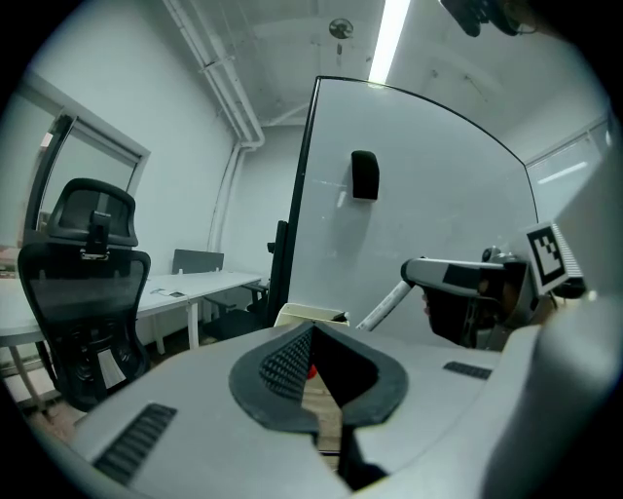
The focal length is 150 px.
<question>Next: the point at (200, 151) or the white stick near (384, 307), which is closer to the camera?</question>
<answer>white stick near (384, 307)</answer>
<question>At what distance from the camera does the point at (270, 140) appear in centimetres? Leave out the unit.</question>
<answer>206</answer>
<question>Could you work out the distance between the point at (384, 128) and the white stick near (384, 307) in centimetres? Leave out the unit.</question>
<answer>44</answer>
